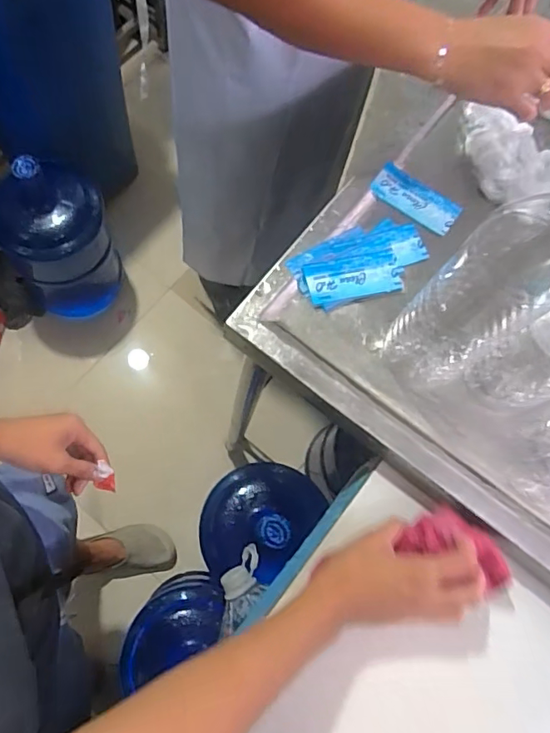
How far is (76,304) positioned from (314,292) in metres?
1.07

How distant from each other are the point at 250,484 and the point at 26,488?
1.496 feet

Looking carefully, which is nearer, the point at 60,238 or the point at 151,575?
the point at 60,238

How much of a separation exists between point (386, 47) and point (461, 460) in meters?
0.41

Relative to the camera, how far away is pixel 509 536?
51.5 centimetres

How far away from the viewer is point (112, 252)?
143.3 centimetres

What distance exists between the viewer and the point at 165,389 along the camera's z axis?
1425 millimetres

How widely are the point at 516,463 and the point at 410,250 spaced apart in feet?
0.80

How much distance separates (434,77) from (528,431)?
0.36 metres

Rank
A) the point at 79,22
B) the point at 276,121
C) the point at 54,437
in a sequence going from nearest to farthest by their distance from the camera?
the point at 54,437 → the point at 276,121 → the point at 79,22

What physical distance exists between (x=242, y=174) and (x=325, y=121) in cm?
22.3

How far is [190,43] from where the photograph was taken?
72.0 cm

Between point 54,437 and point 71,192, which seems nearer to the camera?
point 54,437

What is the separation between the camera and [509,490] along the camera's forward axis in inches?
20.93

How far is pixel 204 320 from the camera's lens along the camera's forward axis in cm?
146.2

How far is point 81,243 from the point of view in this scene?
1.13 m

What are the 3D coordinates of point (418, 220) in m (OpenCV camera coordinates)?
(0.152, -0.164, 0.617)

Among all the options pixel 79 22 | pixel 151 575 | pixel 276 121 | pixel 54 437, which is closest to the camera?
pixel 54 437

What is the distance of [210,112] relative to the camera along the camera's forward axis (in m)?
0.80

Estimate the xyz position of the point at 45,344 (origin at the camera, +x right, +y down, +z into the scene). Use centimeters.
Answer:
(-67.1, -6.6, 141.4)

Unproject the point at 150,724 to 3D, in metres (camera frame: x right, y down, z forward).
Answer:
(-0.082, 0.223, 0.314)

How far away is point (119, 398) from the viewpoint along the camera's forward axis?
55.58 inches
